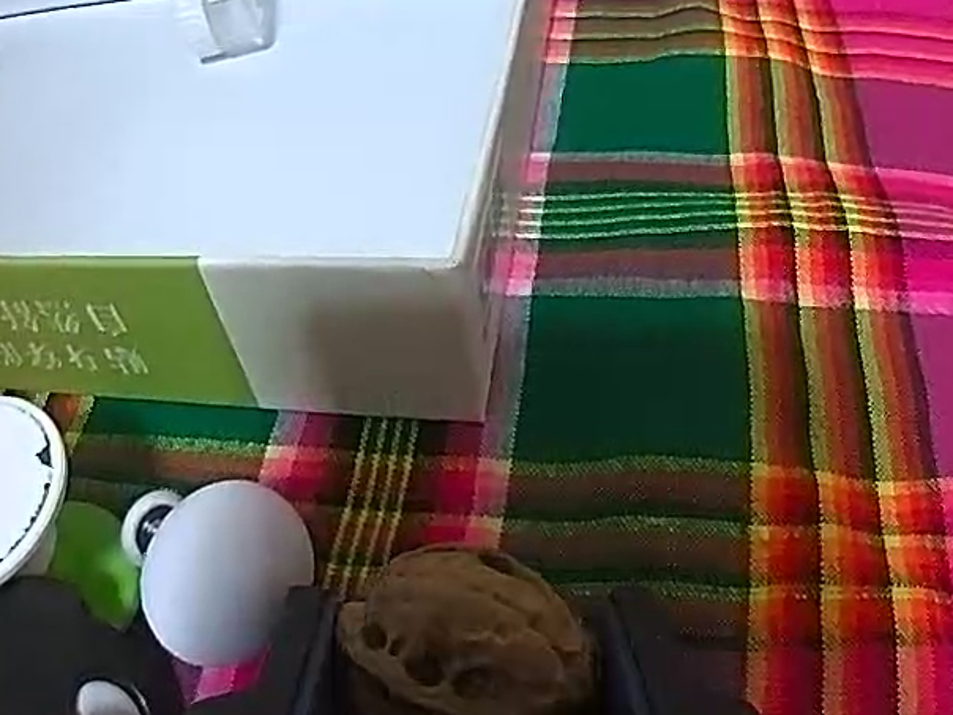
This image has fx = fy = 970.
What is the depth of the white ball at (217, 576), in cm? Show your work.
Real size ≈ 2.5 cm
Edge pixels: (166, 648), (277, 494)
Apparent size = √((277 − 166)² + (648 − 494)²) = 190 px
Depth = focal length × real size / apparent size = 970 × 2.5 / 190 = 12.8 cm
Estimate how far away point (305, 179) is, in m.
0.196
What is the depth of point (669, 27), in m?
0.219
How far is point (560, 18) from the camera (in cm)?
22.7
